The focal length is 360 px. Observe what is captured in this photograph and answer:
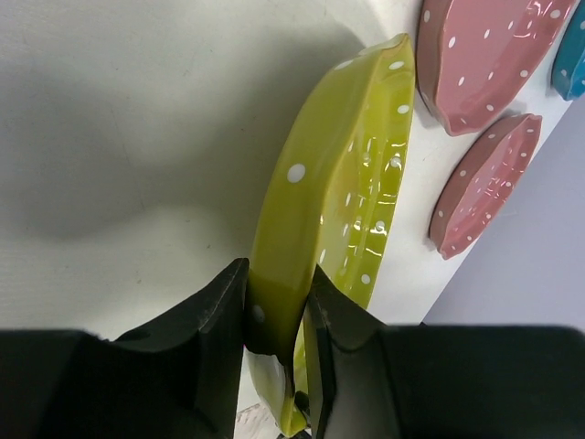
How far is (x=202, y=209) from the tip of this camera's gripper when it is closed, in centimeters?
5.1

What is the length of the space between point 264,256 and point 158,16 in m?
0.087

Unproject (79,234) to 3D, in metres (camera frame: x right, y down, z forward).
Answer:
(-0.083, 0.004, 0.140)

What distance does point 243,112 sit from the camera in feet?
0.526

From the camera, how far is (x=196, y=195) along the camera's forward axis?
0.168 meters

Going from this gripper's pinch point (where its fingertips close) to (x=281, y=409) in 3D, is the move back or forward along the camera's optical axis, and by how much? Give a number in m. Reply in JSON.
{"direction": "back", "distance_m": 0.022}

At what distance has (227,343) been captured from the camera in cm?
10.1

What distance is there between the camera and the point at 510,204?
655mm

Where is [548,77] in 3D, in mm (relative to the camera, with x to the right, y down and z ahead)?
(305, -173, 413)

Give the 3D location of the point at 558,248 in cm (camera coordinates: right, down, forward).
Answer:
(46.5, 4.0, 60.7)

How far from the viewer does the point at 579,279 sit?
58.8cm

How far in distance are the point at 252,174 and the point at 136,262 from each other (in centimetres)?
7.1

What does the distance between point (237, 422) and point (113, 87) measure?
13.30 inches

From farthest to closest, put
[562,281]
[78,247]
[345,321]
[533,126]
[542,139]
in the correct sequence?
[562,281], [542,139], [533,126], [78,247], [345,321]

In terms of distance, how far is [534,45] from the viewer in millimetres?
299

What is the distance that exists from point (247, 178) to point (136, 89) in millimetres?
71

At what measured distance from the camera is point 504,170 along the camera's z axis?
47.1 cm

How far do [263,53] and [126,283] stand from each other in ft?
0.399

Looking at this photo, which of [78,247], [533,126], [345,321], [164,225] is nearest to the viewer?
[345,321]

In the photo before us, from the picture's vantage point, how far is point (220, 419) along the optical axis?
91 mm

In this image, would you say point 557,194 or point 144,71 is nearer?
point 144,71

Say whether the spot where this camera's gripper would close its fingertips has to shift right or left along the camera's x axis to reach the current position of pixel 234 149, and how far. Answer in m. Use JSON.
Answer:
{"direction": "left", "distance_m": 0.020}

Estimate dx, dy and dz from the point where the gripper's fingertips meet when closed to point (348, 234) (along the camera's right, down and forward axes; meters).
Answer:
(0.045, -0.011, 0.086)

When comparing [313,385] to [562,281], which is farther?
[562,281]

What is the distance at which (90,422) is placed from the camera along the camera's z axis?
0.124 feet

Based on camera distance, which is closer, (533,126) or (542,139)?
(533,126)

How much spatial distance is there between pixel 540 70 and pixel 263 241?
0.425 m
